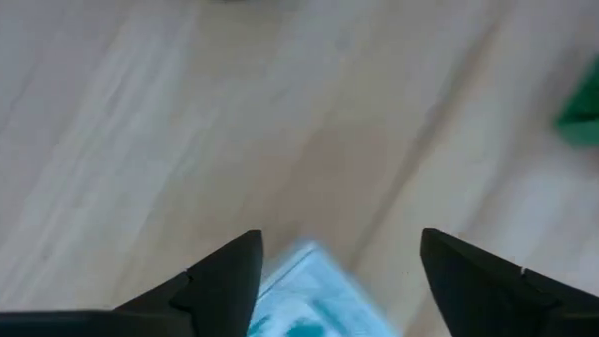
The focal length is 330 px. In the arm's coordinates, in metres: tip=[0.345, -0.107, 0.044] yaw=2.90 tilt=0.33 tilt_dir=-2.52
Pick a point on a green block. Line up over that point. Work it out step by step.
Green block: at (592, 120)
Spot straight below the gripper: (309, 212)
Offset right in the image ≈ 0.138 m
Offset up in the image ≈ 0.045 m
Image right, in the arm's axes = (cos(yaw), sin(yaw)) = (cos(2.90), sin(2.90)) = (-0.971, 0.239)
Image up, in the arm's axes = (-sin(yaw), cos(yaw)) = (-0.239, -0.971)
Move = offset right * image right + offset up * image up = 0.138 * (-0.971, 0.239) + 0.045 * (-0.239, -0.971) = (-0.145, -0.011) m
Goal = tip + move = (0.345, -0.107) + (-0.145, -0.011) = (0.200, -0.118) m
Distance to move = sqrt((-0.145)^2 + (-0.011)^2) = 0.145 m
Already lined up (within 0.02 m)? 0.145 >= 0.02, so no
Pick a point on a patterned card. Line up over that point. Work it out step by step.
Patterned card: at (317, 321)
Spot straight below the gripper: (309, 212)
Offset right in the image ≈ 0.002 m
Offset up in the image ≈ -0.049 m
Image right, in the arm's axes = (cos(yaw), sin(yaw)) = (cos(2.90), sin(2.90)) = (-0.971, 0.239)
Image up, in the arm's axes = (-sin(yaw), cos(yaw)) = (-0.239, -0.971)
Move = offset right * image right + offset up * image up = 0.002 * (-0.971, 0.239) + (-0.049) * (-0.239, -0.971) = (0.010, 0.048) m
Goal = tip + move = (0.345, -0.107) + (0.010, 0.048) = (0.355, -0.059) m
Distance to move = sqrt(0.010^2 + 0.048^2) = 0.049 m
Already lined up (within 0.02 m)? 0.049 >= 0.02, so no
